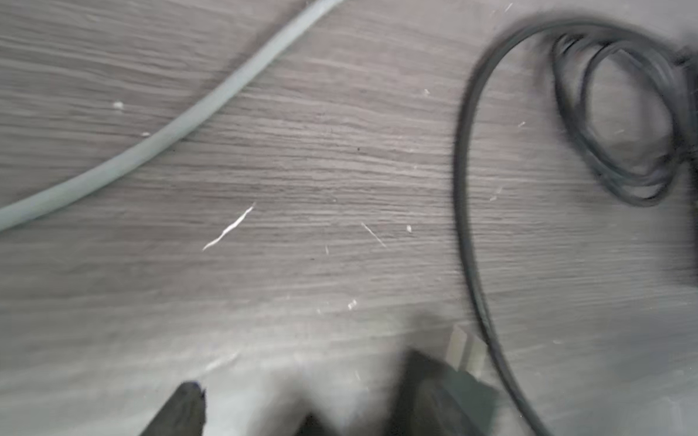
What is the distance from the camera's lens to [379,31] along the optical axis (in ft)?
0.596

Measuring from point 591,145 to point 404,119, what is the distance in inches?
4.27

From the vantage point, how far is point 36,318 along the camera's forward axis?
0.117 metres

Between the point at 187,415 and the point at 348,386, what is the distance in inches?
3.68

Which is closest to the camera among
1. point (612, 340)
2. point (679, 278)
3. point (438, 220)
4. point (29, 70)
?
point (29, 70)

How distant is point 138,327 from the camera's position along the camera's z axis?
132 mm

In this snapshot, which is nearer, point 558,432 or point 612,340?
point 558,432

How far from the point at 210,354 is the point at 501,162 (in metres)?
0.169

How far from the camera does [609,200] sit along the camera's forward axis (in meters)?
0.263

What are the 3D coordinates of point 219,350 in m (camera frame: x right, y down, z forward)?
(-0.048, 0.045, 0.146)

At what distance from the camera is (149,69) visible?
0.133 m

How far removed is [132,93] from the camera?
130 mm

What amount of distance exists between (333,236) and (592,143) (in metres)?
0.152

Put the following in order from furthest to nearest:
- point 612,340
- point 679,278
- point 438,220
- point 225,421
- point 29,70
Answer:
1. point 679,278
2. point 612,340
3. point 438,220
4. point 225,421
5. point 29,70

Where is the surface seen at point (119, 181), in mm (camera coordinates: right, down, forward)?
(-80, -12, 128)

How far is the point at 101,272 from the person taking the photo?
4.96 inches

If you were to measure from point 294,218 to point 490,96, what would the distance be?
128 mm

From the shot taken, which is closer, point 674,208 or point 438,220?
point 438,220

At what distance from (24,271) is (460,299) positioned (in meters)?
0.179

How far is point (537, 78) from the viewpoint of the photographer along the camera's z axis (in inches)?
9.24

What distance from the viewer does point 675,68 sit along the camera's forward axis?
278 millimetres

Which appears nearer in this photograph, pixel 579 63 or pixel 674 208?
pixel 579 63

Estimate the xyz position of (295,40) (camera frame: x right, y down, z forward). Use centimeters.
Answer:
(-2.2, -6.9, 15.6)
